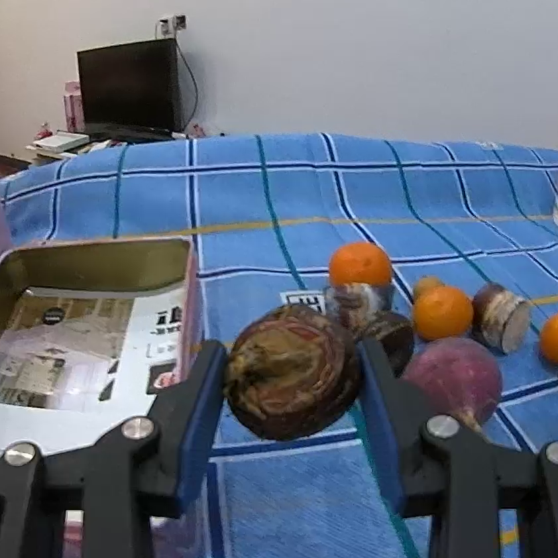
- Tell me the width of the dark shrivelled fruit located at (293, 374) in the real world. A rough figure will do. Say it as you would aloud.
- four centimetres
